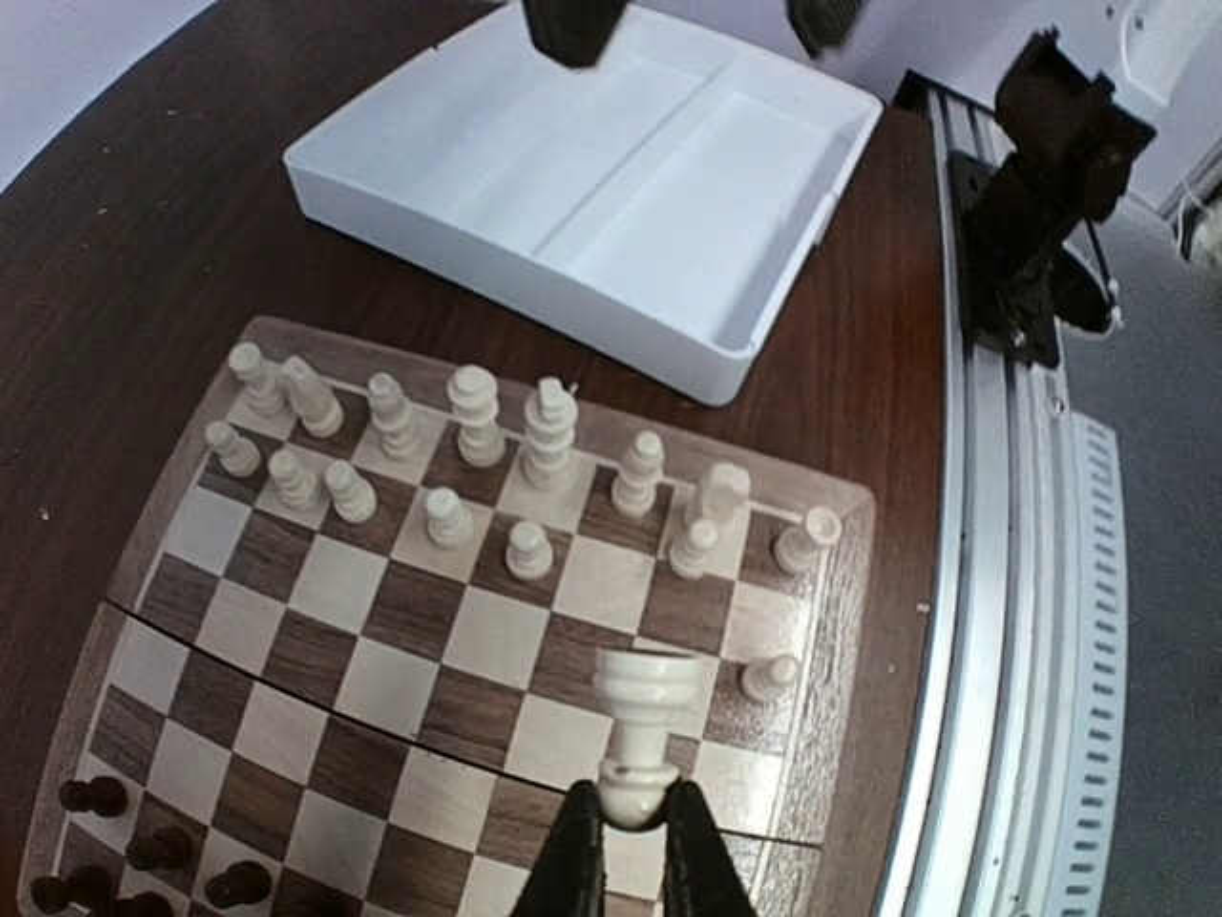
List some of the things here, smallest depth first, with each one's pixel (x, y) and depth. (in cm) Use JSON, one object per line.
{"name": "dark brown chess piece", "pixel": [243, 883], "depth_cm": 15.2}
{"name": "dark brown chess piece", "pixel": [167, 847], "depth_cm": 15.3}
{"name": "wooden chessboard", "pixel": [392, 713], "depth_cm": 19.6}
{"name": "white plastic tray", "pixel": [657, 207], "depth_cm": 33.9}

